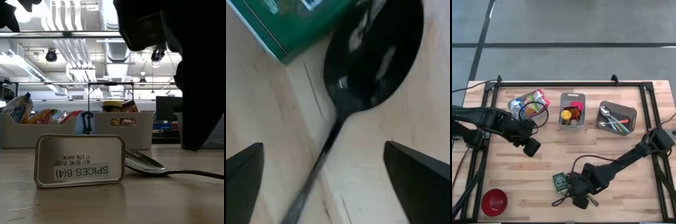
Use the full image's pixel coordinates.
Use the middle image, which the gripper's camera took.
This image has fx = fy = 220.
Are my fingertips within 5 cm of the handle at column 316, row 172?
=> yes
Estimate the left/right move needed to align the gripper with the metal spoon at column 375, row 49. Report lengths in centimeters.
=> I'd say 2.3 cm right.
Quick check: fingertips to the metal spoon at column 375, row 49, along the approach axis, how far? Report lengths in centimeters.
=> Around 1.8 cm to go.
